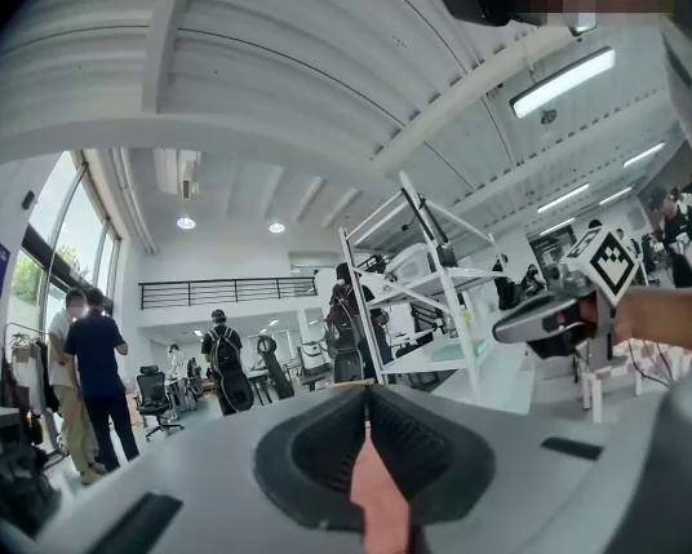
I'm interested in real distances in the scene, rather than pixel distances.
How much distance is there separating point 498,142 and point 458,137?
2.132 feet

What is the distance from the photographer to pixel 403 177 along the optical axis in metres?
0.965

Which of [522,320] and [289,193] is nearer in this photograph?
[522,320]

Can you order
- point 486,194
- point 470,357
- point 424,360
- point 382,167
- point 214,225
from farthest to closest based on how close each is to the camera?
1. point 214,225
2. point 486,194
3. point 382,167
4. point 424,360
5. point 470,357

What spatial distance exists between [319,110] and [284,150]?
1.432 ft

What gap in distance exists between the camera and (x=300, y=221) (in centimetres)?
790.9

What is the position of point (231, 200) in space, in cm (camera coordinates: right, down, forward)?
(-372.6, -248.2, 574.7)

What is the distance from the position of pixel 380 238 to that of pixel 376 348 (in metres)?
0.738

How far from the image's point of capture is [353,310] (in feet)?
5.012

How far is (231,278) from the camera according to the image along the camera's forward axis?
240.13 inches

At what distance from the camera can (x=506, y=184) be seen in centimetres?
231.0

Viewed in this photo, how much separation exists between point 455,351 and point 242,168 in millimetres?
6074

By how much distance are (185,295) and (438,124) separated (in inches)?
276.16

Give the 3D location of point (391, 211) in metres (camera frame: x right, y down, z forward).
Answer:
(0.261, -0.385, 1.080)

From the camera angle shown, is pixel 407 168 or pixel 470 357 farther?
pixel 407 168

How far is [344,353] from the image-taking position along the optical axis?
1.494 metres

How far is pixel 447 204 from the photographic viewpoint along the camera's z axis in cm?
300.4

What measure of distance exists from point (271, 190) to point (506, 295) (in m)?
6.504

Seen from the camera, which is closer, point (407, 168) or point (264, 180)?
point (407, 168)

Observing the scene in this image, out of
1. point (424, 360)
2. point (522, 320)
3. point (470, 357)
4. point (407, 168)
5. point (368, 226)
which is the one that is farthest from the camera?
point (407, 168)

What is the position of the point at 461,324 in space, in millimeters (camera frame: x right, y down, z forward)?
(496, 205, 740)

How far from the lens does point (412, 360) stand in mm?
1074

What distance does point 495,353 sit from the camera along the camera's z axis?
5.852ft
